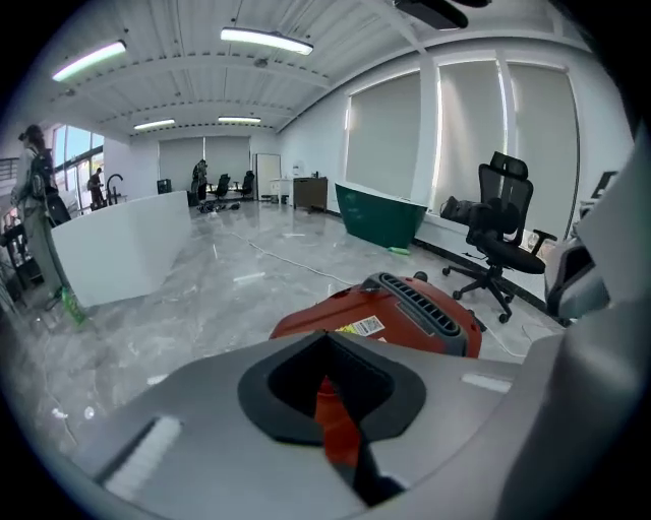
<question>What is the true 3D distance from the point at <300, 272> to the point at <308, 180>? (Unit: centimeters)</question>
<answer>Best guess: 270 centimeters.</answer>
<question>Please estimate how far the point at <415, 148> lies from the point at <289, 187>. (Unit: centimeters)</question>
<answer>Just about 371 centimeters.</answer>
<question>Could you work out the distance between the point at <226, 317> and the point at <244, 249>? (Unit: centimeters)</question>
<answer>84 centimeters</answer>
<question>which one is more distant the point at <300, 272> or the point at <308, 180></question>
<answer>Looks like the point at <308, 180>.</answer>
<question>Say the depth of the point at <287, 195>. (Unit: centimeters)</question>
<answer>Looks like 461 centimeters.</answer>
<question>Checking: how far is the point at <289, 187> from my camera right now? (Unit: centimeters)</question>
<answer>Approximately 448 centimeters.</answer>
